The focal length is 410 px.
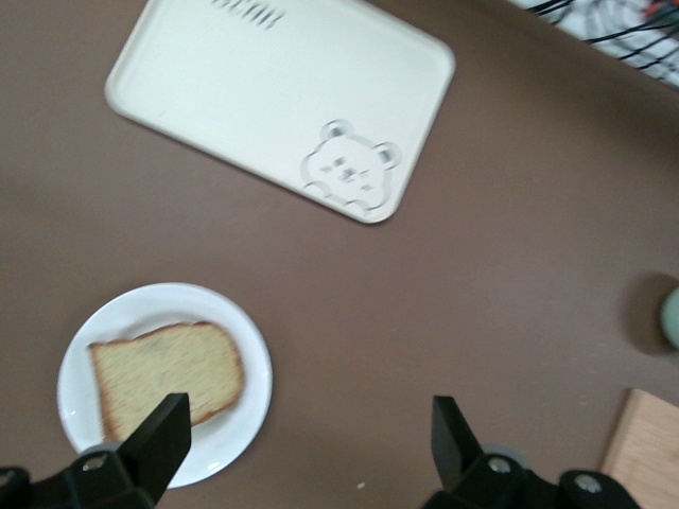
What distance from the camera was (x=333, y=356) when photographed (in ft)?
1.706

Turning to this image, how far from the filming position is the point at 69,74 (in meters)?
0.496

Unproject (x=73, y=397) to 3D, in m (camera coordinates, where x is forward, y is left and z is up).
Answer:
(0.447, 0.295, -0.155)

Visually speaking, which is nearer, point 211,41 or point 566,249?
point 211,41

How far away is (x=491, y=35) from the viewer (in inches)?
22.71

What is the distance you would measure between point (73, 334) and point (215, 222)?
0.694ft

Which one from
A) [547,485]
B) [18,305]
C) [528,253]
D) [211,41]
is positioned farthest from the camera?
[528,253]

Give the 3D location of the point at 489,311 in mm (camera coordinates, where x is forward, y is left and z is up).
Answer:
(551, -198, -74)

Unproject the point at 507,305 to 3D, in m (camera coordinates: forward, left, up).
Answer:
(0.555, -0.224, -0.067)

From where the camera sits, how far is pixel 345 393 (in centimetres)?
51.9

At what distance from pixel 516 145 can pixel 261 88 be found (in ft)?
1.165

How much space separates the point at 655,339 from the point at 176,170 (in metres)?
0.696

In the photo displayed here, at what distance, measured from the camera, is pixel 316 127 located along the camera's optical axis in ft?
1.732

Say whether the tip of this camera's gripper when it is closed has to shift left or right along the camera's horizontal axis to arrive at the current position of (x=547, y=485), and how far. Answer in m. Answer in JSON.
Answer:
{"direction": "right", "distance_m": 0.064}

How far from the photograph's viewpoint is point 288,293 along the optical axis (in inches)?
20.36

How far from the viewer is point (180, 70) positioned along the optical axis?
51.2 cm

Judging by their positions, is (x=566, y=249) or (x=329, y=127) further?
(x=566, y=249)

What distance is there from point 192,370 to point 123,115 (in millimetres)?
322

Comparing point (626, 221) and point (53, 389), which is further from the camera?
point (626, 221)

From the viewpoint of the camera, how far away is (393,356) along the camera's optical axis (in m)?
0.530

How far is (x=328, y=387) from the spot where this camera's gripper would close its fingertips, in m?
0.368

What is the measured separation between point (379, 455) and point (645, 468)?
1.205ft

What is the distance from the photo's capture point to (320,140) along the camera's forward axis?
0.527 metres

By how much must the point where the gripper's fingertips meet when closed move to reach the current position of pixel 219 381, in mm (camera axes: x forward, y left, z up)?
(292, 126, -80)

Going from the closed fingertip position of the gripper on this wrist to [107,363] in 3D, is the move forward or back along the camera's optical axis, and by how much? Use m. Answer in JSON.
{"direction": "forward", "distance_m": 0.252}

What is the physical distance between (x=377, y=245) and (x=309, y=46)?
27.6 centimetres

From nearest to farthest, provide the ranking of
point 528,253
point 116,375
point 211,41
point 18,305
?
1. point 116,375
2. point 18,305
3. point 211,41
4. point 528,253
